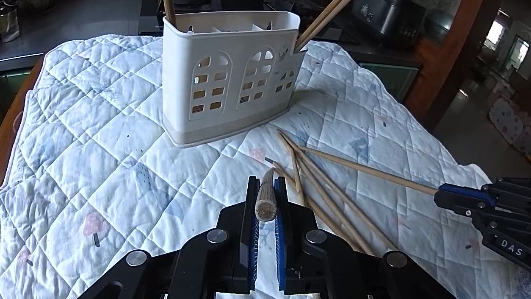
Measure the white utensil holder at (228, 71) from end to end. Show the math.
True span ≈ 15.9 cm
Endpoints: (233, 11), (235, 133)
Span in the image = √((235 − 233)² + (133 − 11)²) = 122 px
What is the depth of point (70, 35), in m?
0.510
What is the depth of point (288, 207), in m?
0.098
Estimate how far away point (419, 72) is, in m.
1.072
